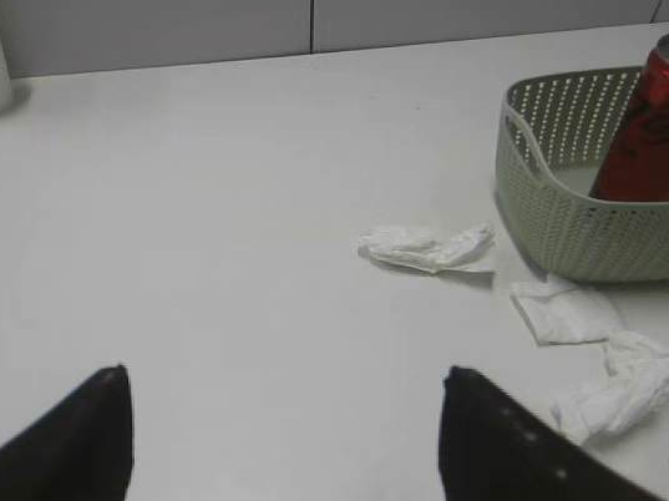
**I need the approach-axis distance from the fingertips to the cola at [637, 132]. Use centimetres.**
~31.6 centimetres

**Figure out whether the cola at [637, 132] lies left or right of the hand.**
right

